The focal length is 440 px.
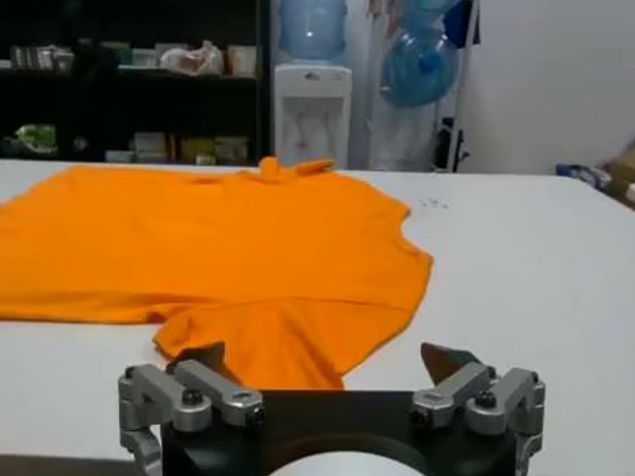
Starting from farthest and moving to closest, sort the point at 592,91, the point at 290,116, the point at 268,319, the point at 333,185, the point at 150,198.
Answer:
the point at 592,91 > the point at 290,116 > the point at 333,185 > the point at 150,198 > the point at 268,319

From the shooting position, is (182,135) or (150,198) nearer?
(150,198)

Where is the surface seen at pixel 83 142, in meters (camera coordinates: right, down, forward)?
(-0.759, -0.309, 1.406)

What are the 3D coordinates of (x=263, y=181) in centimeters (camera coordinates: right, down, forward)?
(-8.6, -8.8, 69.4)

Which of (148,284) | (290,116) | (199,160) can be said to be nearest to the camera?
(148,284)

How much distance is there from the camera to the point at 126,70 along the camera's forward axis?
68.00 inches

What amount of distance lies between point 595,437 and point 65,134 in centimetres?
152.3

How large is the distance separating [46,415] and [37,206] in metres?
0.404

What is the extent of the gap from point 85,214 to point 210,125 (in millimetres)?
1597

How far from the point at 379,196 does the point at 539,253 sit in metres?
0.226

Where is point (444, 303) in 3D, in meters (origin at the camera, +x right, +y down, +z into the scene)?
(0.115, 0.059, 0.404)

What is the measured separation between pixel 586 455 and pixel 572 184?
23.01 inches

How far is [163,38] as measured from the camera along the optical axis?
193.2cm

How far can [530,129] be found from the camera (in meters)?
2.159

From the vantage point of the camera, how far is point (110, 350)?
0.323m

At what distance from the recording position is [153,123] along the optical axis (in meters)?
2.048

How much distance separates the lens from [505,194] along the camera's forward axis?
2.257 ft

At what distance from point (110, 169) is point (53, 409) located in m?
0.544

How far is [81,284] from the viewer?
15.53 inches

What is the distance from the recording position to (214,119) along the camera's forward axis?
6.728 ft

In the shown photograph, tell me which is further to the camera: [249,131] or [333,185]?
[249,131]

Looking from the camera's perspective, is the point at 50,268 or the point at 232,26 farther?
the point at 232,26

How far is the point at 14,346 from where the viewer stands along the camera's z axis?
32.2 cm
